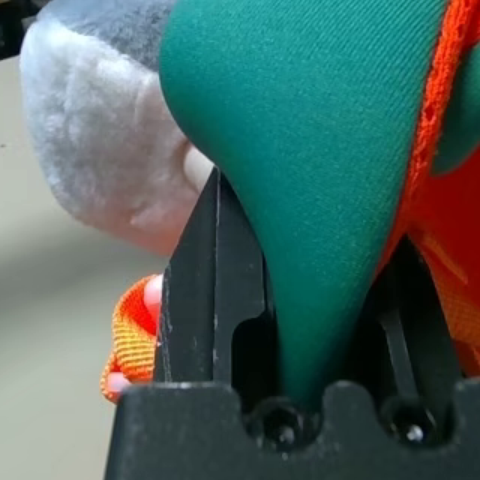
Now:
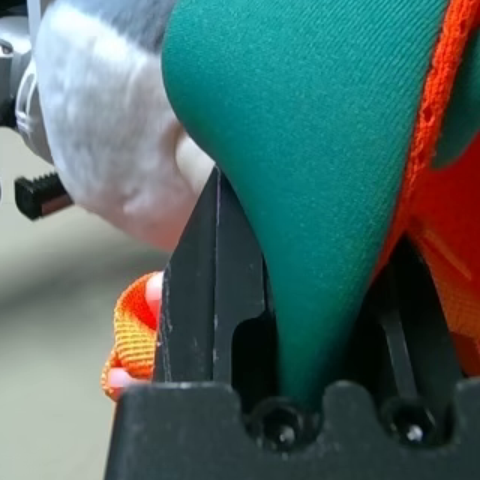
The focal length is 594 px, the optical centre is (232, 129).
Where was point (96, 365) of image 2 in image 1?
[82, 361]
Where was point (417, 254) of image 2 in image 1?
on the gripper
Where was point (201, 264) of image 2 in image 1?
on the gripper
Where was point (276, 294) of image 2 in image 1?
on the gripper
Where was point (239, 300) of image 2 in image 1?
on the gripper
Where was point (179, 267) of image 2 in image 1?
on the gripper
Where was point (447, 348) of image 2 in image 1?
on the gripper
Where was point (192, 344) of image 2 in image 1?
on the gripper
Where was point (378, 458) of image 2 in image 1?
on the gripper
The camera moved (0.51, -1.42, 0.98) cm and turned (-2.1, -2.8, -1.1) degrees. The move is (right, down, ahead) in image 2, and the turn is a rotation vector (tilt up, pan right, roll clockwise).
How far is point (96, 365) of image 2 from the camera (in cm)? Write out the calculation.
Match in image 1: (82, 361)
Lens distortion: small
With the camera's turn undone = (82, 361) rotated by (2.1, 2.8, 1.1) degrees = (110, 331)
Parallax in y = 331 - 365 = -34 px
Pixels from centre = 331 - 129 = 202 px
Depth = (focal length * move down - pixels from centre * move ahead) / parallax = (594 * (-1.42) - 202 * 0.98) / (-34) = (-843.48 - 197.96) / (-34) = -1041.44 / (-34) = 30.6 cm
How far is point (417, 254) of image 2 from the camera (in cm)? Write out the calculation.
Match in image 1: it moves with the camera, so can't triangulate
Depth ~ 8.6 cm
